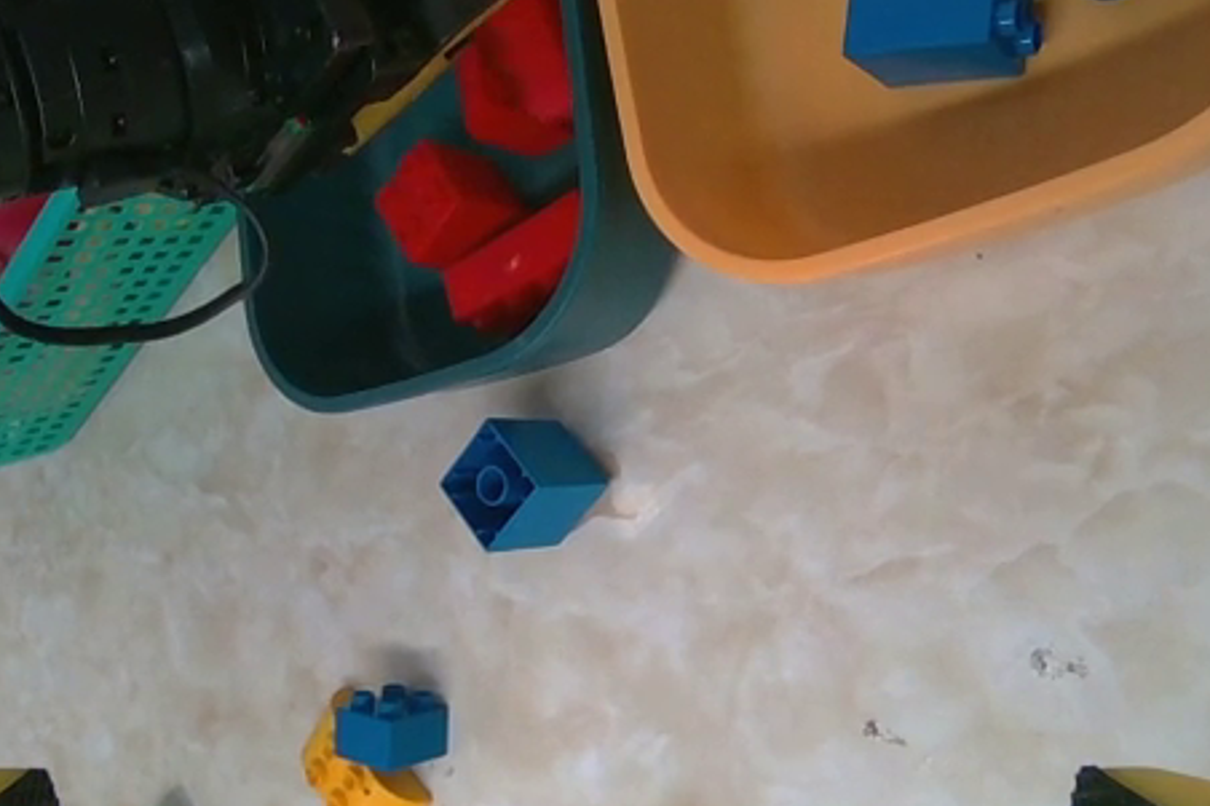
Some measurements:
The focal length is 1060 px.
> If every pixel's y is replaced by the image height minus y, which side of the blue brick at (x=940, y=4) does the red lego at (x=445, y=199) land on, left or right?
left
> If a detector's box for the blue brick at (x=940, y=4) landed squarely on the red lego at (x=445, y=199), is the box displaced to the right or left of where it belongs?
left
